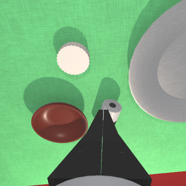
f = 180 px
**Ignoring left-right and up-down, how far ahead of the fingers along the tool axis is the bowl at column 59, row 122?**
About 12.7 centimeters, forward only.

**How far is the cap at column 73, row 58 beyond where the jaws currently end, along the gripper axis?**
That'd be 10.5 centimeters.

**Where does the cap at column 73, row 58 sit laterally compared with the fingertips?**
Around 4.4 centimeters left.

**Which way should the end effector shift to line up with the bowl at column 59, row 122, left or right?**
Easy: left.

